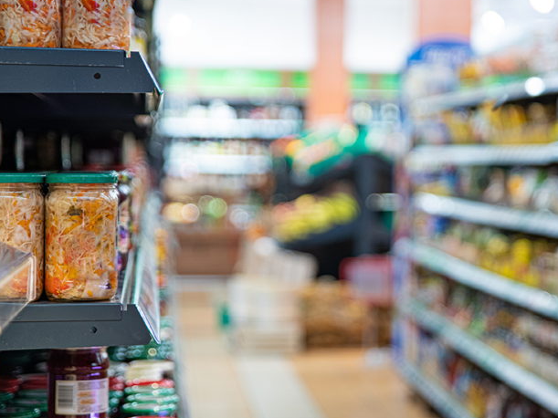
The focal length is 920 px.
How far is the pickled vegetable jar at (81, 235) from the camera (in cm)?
148.1
